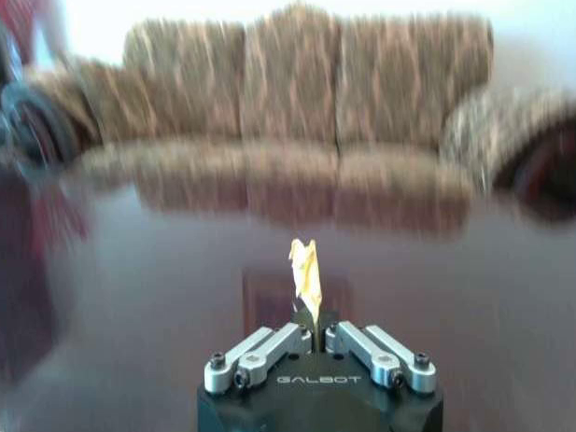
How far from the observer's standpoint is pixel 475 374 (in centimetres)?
25.4

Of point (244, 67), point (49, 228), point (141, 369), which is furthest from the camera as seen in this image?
point (244, 67)

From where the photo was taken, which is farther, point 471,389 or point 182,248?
point 182,248

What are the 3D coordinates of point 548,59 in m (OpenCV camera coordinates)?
(1.520, -0.686, 1.738)

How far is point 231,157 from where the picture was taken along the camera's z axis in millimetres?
1240

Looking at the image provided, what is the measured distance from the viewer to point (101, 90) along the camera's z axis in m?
1.422

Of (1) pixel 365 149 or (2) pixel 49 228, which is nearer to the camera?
(2) pixel 49 228

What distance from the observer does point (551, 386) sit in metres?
0.253

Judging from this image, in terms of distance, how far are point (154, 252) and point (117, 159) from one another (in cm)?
98.9

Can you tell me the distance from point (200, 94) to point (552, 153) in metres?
1.620

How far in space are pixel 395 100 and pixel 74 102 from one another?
5.009 ft

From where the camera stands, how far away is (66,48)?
2.195 meters

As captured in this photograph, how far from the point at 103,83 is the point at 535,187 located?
181.7 cm

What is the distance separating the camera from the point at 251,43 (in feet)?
5.649

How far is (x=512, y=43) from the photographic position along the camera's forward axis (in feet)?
5.745

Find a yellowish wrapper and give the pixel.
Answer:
(305, 273)

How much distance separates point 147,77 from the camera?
1.785 meters

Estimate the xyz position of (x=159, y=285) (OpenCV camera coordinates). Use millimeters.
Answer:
(-165, 68, 393)
